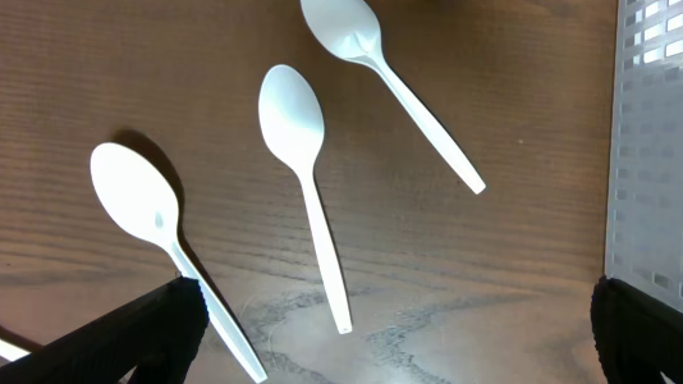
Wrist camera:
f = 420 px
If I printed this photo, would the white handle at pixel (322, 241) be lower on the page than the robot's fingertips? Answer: No.
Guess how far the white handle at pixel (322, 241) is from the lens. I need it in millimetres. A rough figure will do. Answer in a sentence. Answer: The depth is 256 millimeters.
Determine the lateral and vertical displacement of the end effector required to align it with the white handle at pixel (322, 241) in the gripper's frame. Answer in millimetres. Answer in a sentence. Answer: It's 43 millimeters to the left and 88 millimeters down in the gripper's frame.
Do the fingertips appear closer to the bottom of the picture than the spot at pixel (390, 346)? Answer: No.
